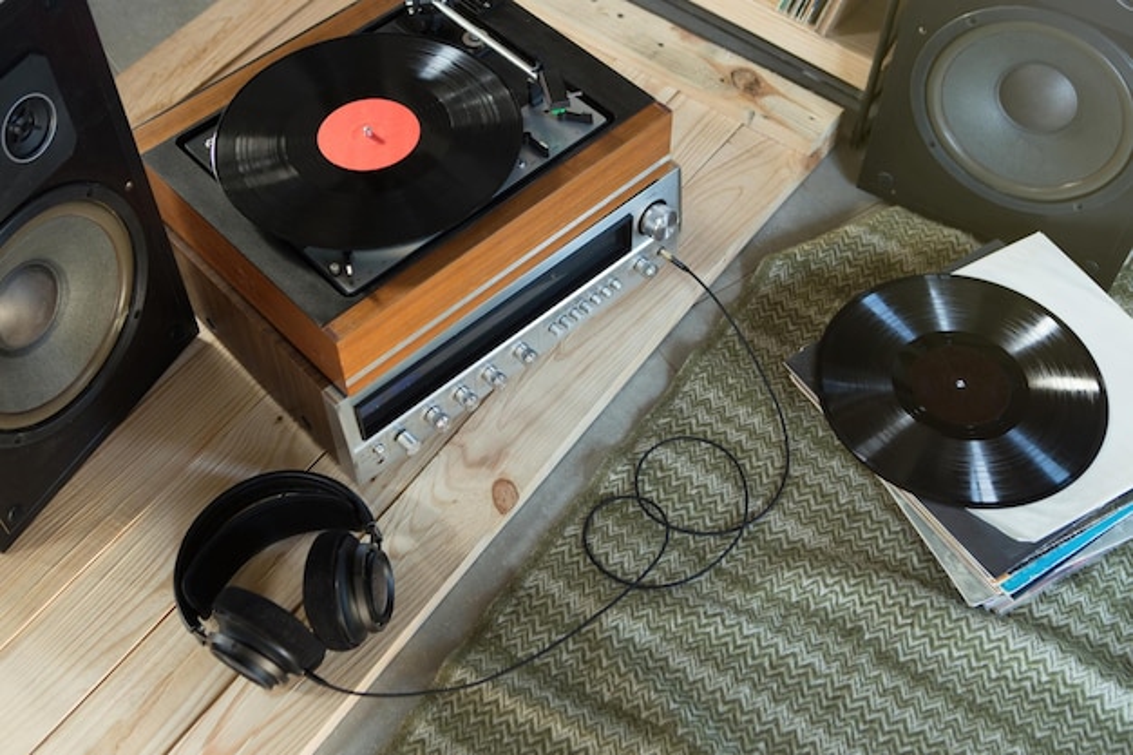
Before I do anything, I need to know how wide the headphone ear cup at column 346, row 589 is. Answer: Just about 0.10 m.
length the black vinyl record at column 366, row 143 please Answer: Looks like 0.27 m.
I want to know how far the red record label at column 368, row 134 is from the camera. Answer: Its depth is about 1.71 m.
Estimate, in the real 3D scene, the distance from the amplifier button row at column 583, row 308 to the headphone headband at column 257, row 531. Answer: Just about 0.39 m.
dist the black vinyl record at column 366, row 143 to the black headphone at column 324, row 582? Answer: Around 0.39 m, point to point.
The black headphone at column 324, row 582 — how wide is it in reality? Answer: 0.17 m wide.
